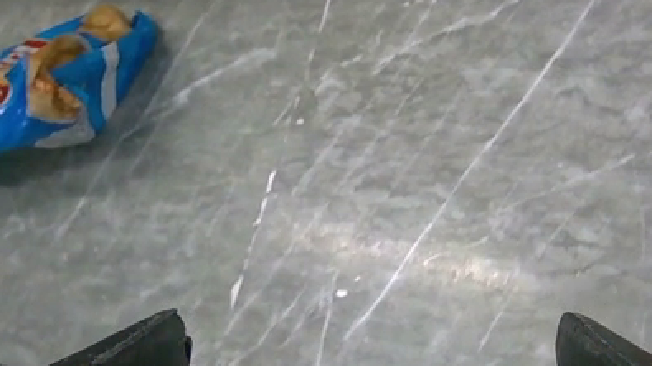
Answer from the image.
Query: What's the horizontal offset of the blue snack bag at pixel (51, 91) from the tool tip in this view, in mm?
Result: left 240
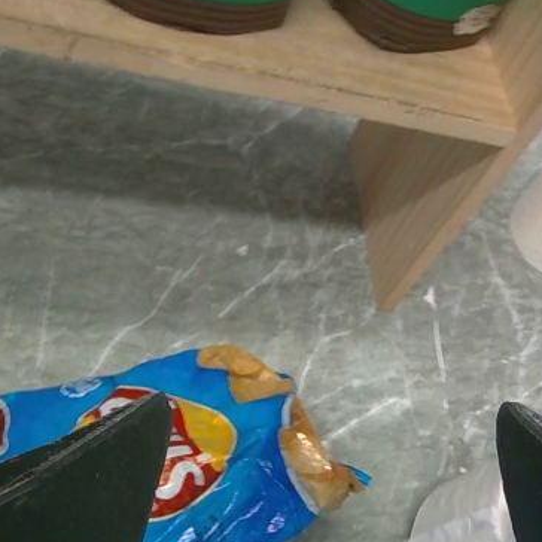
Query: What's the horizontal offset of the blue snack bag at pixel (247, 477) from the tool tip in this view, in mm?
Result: left 52
